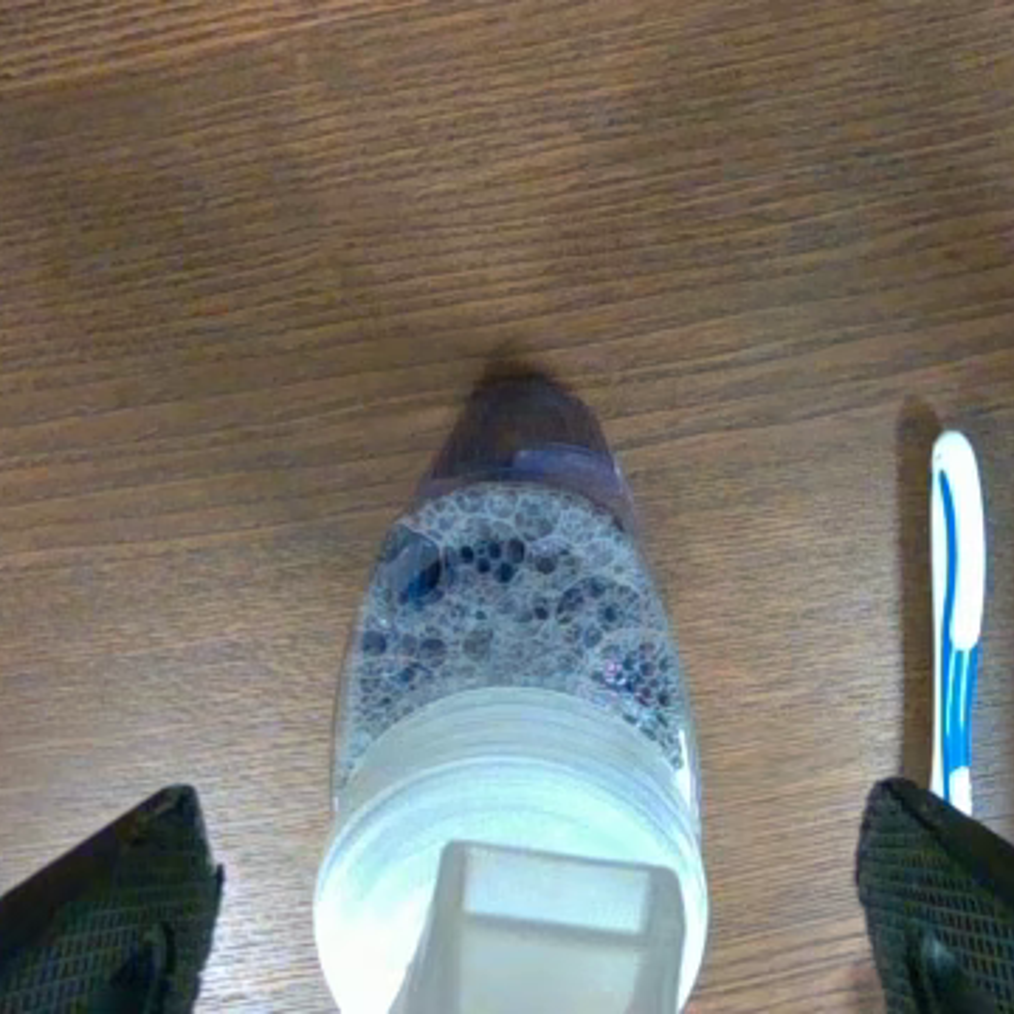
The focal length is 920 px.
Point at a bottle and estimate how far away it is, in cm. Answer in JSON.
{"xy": [508, 899], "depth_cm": 8.4}
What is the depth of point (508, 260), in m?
0.20
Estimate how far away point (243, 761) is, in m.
0.23
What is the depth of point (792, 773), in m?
0.23
